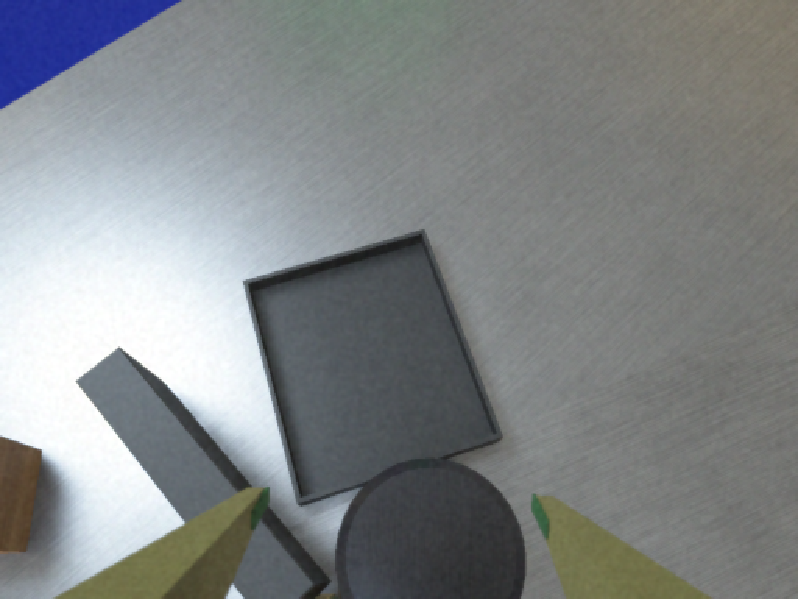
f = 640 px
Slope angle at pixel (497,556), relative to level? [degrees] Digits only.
0
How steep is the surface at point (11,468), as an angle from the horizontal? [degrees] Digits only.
90
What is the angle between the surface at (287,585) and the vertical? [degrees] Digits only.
90
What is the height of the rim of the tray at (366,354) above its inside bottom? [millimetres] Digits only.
12
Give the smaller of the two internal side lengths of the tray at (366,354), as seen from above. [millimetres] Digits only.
108
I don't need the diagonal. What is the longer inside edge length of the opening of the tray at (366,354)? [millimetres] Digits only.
126
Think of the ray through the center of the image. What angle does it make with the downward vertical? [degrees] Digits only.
23
